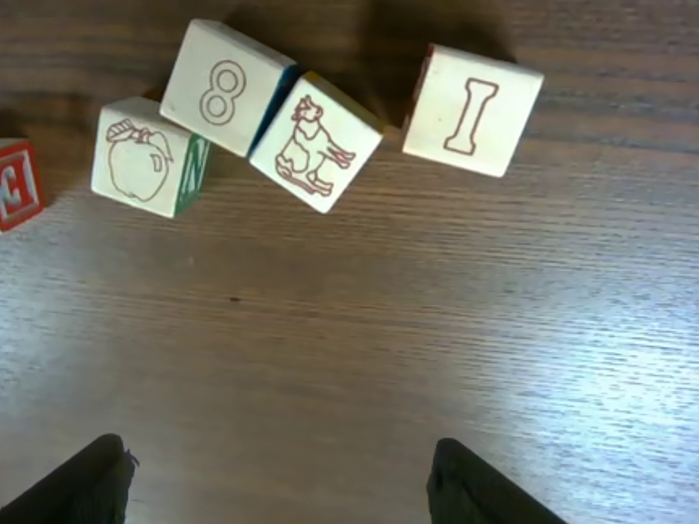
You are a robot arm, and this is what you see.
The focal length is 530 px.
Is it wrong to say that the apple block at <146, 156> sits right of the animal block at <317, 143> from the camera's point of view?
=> yes
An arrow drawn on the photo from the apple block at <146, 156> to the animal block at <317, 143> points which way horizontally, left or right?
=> right
